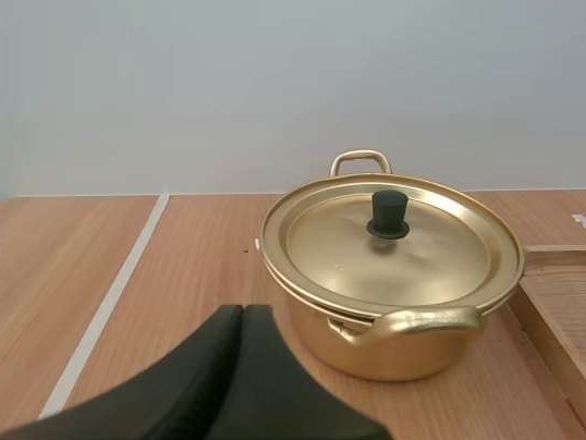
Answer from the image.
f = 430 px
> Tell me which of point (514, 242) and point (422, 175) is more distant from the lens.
point (422, 175)
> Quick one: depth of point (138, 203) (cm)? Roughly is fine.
~48 cm
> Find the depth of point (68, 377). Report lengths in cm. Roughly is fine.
~27 cm
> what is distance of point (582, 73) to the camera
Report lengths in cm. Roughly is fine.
~43 cm
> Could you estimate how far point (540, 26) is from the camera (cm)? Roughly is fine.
~41 cm
